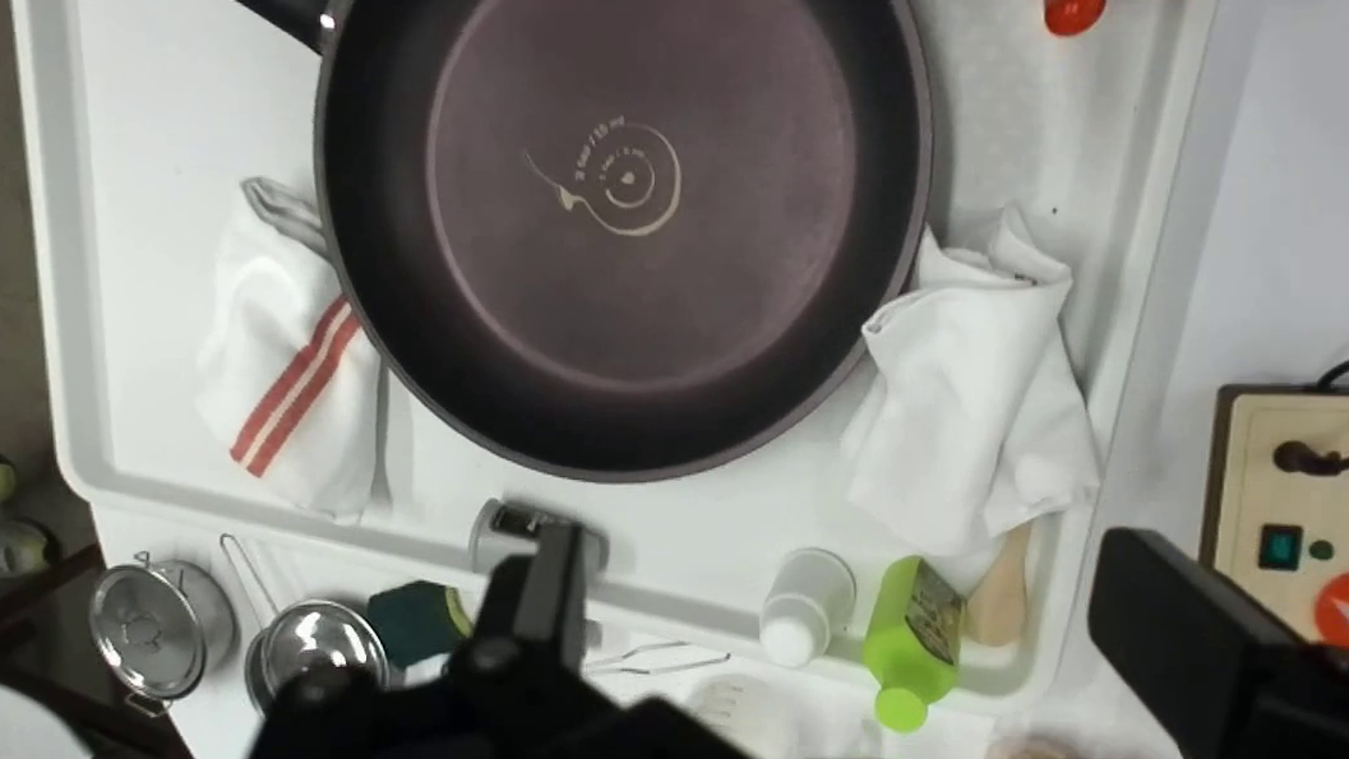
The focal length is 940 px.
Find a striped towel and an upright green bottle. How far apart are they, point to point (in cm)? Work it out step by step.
Striped towel: pixel (286, 361), depth ≈ 54.3 cm
Upright green bottle: pixel (911, 635), depth ≈ 43.7 cm
Gap across the image ≈ 36.2 cm
Depth gap = 54.3 − 43.7 = 10.6 cm
Total distance = √(gap across the image² + depth gap²) = √(36.2² + 10.6²) = 37.7 cm
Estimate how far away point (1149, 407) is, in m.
0.446
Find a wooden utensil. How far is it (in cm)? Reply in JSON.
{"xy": [997, 602], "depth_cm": 49.0}
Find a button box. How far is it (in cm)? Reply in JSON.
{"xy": [1348, 554], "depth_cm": 40.4}
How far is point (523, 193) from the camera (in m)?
0.519
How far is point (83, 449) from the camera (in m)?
0.664
